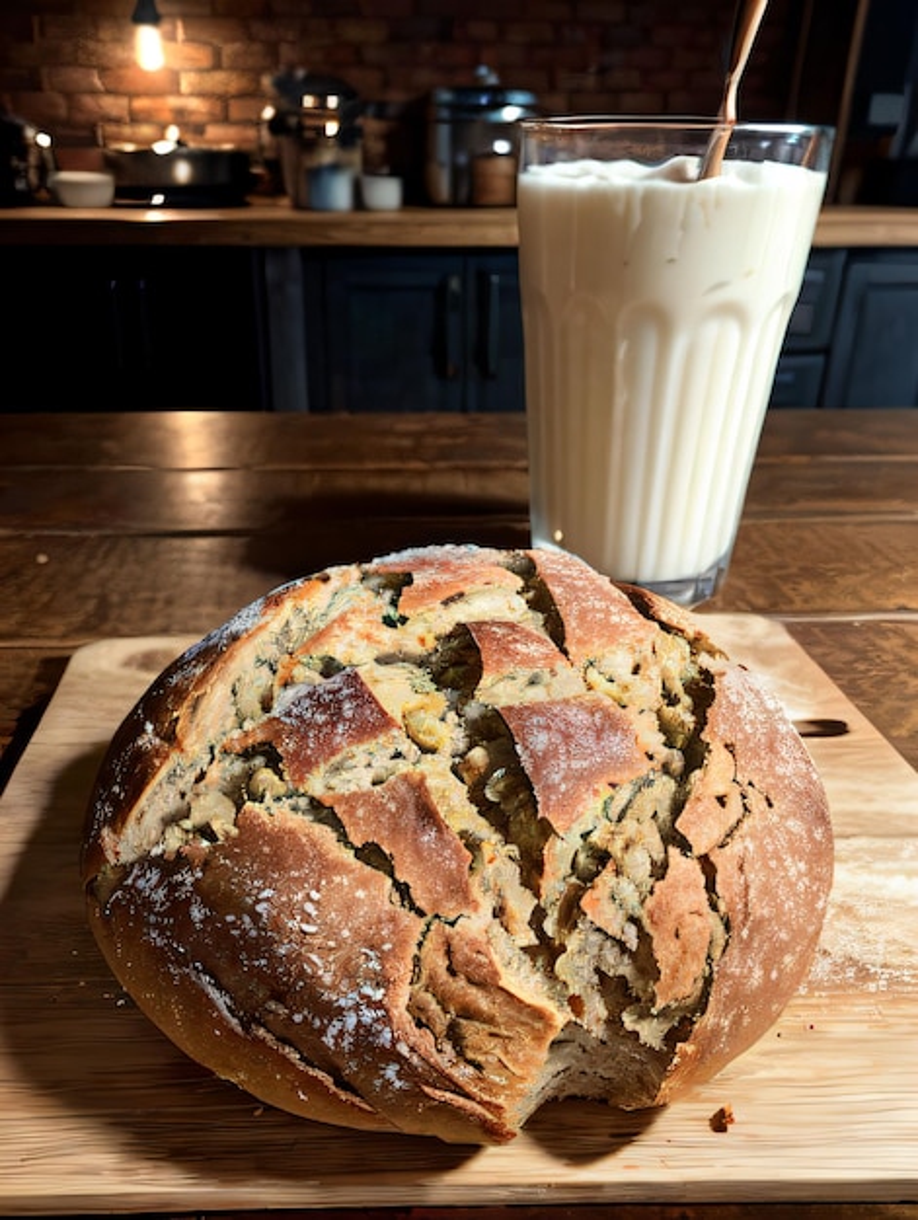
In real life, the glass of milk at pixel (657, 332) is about 0.154 m long.
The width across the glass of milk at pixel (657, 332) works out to 0.085 m.
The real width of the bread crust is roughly 0.204 m.
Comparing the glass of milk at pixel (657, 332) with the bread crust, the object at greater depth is the glass of milk.
